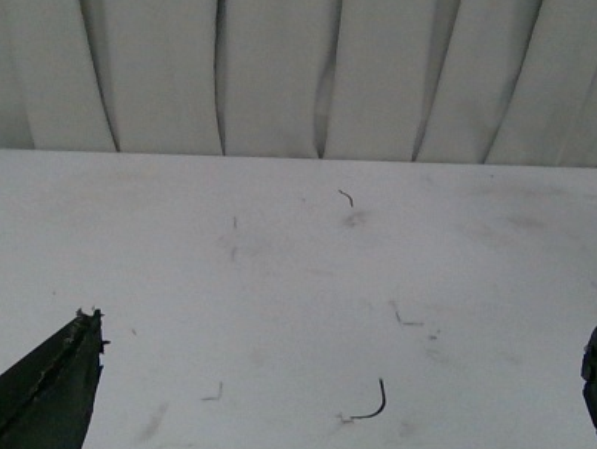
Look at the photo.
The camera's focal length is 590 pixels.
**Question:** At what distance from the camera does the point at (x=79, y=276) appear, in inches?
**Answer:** approx. 20.1 in

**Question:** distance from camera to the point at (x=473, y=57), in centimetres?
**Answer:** approx. 61.2 cm

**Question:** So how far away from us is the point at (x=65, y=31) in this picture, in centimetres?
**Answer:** approx. 58.0 cm

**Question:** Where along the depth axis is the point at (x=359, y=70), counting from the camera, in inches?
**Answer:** approx. 24.3 in

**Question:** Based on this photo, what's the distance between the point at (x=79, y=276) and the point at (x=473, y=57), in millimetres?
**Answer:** approx. 444 mm

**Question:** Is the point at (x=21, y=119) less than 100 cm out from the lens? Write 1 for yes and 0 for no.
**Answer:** 1

